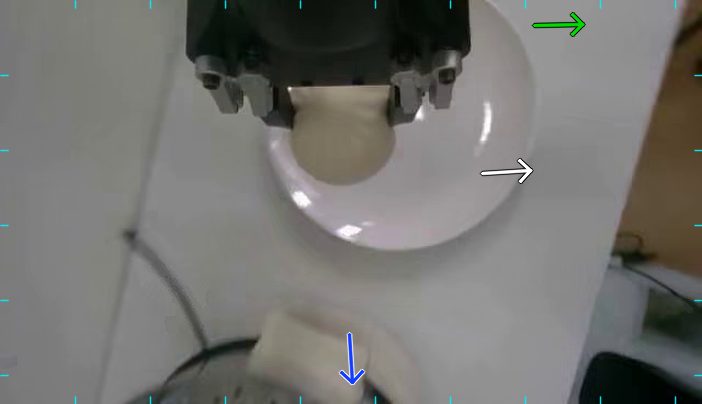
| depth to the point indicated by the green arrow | 39.8cm |
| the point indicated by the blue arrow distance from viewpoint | 25.4cm |
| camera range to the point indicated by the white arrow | 41.2cm |
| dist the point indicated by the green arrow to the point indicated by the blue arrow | 43.7cm |
